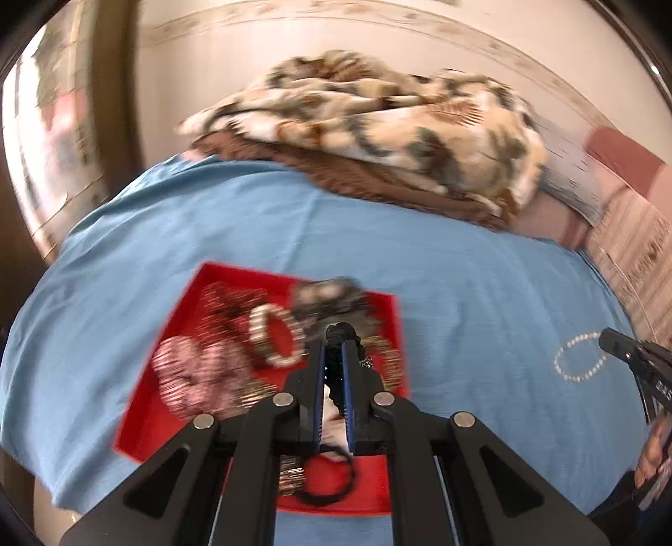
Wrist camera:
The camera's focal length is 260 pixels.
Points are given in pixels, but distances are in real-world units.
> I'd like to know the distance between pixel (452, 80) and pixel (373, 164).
414 mm
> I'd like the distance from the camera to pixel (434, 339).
295 mm
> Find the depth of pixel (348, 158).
516 mm
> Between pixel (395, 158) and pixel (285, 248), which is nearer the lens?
Pixel (285, 248)
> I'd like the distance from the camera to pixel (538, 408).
224 mm
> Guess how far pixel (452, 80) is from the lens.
510 mm
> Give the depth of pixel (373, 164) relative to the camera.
514 mm
